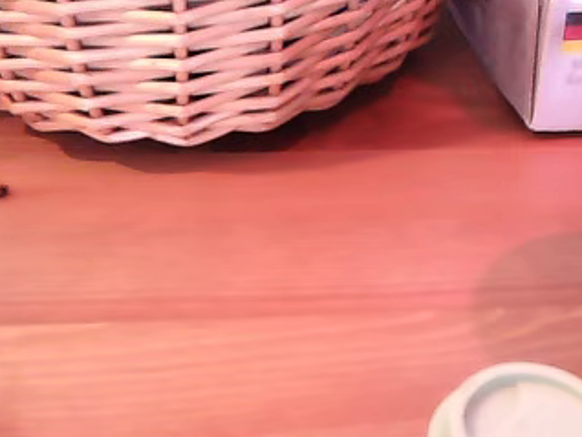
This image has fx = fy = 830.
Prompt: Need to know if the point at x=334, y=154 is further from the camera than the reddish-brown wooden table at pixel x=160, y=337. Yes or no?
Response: Yes

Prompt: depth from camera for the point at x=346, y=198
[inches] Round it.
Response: 11 inches

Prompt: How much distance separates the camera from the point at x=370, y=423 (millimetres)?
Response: 196 millimetres

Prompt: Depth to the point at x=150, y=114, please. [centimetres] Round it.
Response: 29 centimetres

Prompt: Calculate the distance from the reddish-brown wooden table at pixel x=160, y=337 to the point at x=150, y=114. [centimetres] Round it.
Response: 9 centimetres

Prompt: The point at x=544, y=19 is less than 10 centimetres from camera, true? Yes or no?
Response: No

